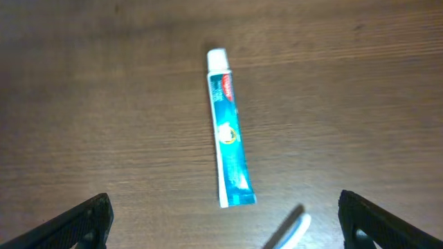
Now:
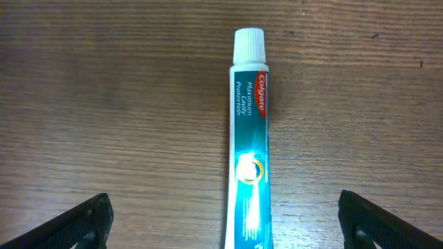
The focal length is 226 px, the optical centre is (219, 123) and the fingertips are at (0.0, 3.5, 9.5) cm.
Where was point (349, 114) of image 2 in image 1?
[289, 94]
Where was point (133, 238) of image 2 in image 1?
[159, 195]
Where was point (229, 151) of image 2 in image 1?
[213, 125]
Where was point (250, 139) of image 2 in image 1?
[224, 115]
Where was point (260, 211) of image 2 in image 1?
[238, 162]
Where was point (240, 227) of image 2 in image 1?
[227, 174]
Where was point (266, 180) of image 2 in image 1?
[239, 141]
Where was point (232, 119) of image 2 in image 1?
[212, 105]
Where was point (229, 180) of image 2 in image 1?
[216, 144]
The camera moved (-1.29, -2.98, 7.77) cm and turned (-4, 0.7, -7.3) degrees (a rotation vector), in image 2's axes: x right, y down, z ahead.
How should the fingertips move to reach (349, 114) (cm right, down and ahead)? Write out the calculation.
Match in image 1: (289, 94)
Lens distortion: small
Corrected for the turn = (289, 94) rotated by (4, -0.7, 7.3) degrees = (291, 87)
Shift in x = 291 - 349 = -58 px
Pixels from centre = 291 - 219 = 72 px
Depth = (focal length · move right - pixels from centre · move ahead) / shift = (226 · (-1.29) - 72 · 7.77) / (-58) = (-291.54 - 559.44) / (-58) = -850.98 / (-58) = 14.7 cm
Right of the camera = (x - centre x) · depth / focal length = (349 - 219) · 14.7 / 226 = 8.5 cm
Down from the camera = (y - centre y) · depth / focal length = (114 - 123) · 14.7 / 226 = -0.6 cm
From the fingertips = (right, down, depth) - fingertips = (8.5, -0.6, 14.7) - (0.0, 3.5, 9.5) = (8.5, -4.1, 5.2) cm
Would the fingertips close on that exact spot? no
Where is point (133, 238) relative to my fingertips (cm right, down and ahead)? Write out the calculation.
Match in image 1: (159, 195)
Lens distortion: small
Corrected for the turn = (159, 195) rotated by (4, -0.7, 7.3) degrees = (150, 170)
Shift in y = 170 - 238 = -68 px
Pixels from centre = 170 - 123 = 47 px
Depth = (focal length · move down - pixels from centre · move ahead) / shift = (226 · (-2.98) - 47 · 7.77) / (-68) = (-673.48 - 365.19) / (-68) = -1038.67 / (-68) = 15.3 cm
Right of the camera = (x - centre x) · depth / focal length = (133 - 219) · 15.3 / 226 = -5.8 cm
Down from the camera = (y - centre y) · depth / focal length = (238 - 123) · 15.3 / 226 = 7.8 cm
From the fingertips = (right, down, depth) - fingertips = (-5.8, 7.8, 15.3) - (0.0, 3.5, 9.5) = (-5.8, 4.3, 5.8) cm
Would the fingertips close on that exact spot? no
